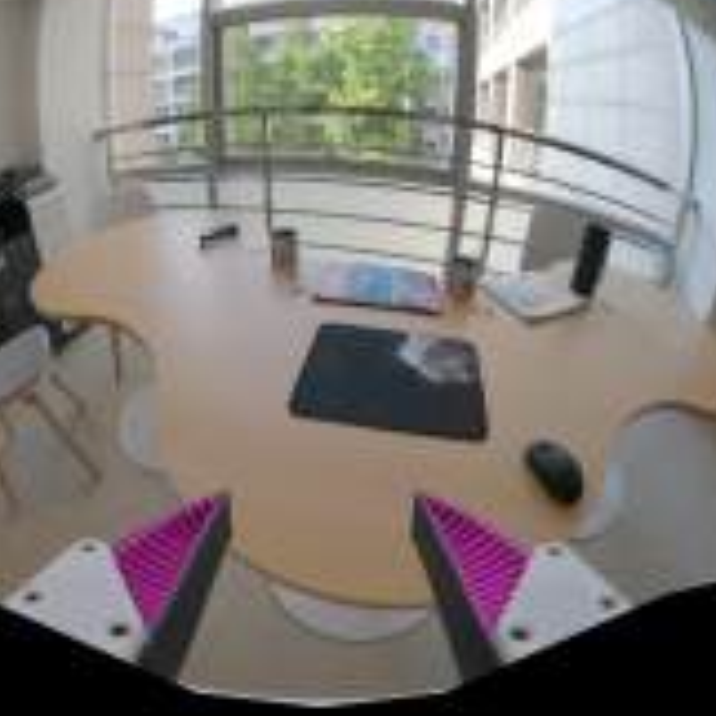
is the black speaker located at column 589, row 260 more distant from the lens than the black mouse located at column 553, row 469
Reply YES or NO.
YES
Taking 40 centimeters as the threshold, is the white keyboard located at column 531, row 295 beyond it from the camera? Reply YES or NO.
YES
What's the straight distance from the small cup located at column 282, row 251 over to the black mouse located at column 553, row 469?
Close to 76.4 centimeters.
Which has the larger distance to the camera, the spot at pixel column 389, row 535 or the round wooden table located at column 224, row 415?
The round wooden table located at column 224, row 415, it's more distant.
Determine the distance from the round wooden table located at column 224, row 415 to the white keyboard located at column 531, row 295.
roughly 75.9 centimeters
